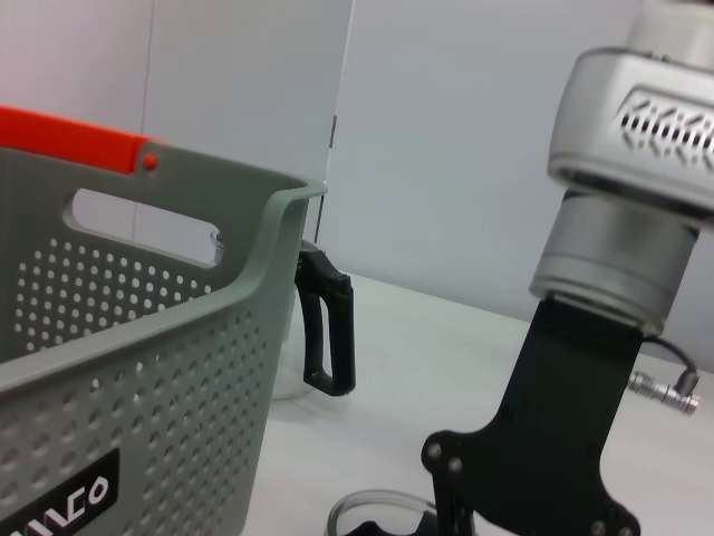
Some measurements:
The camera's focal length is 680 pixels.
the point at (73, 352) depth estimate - 18.6 cm.
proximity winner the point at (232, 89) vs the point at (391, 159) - The point at (232, 89).
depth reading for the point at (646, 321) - 25.5 cm.
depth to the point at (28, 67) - 45.8 cm.
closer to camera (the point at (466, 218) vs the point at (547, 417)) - The point at (547, 417).
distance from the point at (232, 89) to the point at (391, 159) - 26.5 cm.
